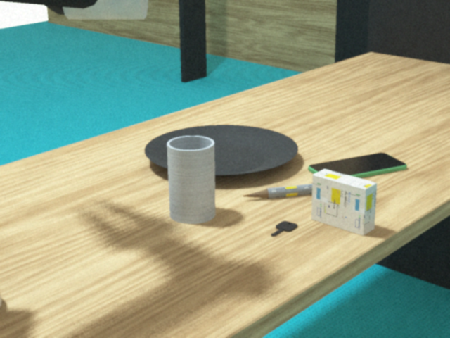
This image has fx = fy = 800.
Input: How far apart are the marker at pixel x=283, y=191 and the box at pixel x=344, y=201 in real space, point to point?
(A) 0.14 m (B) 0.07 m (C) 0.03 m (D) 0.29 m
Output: A
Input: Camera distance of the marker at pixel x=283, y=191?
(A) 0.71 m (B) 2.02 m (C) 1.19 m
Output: C
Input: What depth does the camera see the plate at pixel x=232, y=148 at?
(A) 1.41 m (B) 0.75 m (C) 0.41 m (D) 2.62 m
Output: A
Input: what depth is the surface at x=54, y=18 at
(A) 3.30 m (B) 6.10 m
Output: B
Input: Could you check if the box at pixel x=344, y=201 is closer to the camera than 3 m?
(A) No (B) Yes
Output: B
